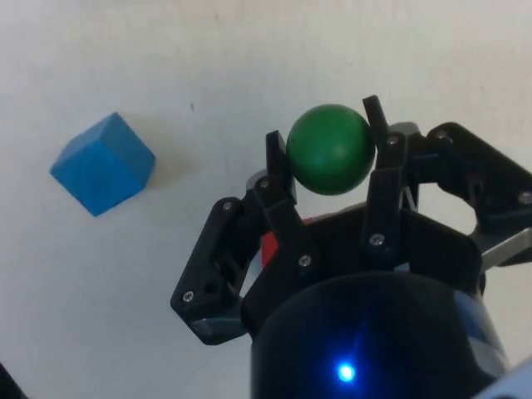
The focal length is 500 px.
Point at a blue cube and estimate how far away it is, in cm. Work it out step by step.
Position in the image: (104, 166)
Endpoints: (72, 195), (138, 137)
Size in pixels = sqrt((138 - 72)^2 + (195 - 137)^2) = 88 px
True size: about 6.7 cm
Distance from the camera = focal length * true size / size in pixels = 500 * 6.7 / 88 = 38.1 cm
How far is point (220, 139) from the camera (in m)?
0.409
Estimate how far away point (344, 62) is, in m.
0.375
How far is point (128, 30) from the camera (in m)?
0.360
